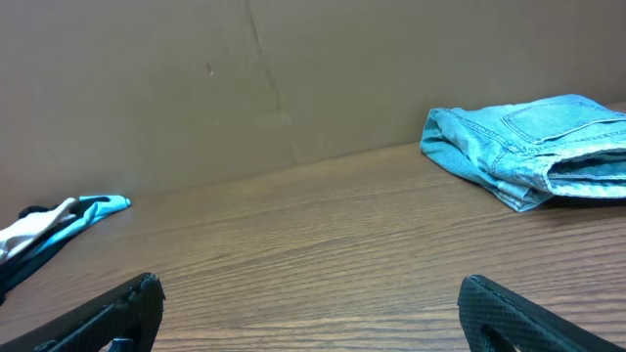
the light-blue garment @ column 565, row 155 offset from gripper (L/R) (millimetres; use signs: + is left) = -258
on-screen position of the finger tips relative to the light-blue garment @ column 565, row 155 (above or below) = below
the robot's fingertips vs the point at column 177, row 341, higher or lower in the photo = higher
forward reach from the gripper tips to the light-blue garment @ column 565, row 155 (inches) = 9
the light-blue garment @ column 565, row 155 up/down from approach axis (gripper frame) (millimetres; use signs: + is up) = -44
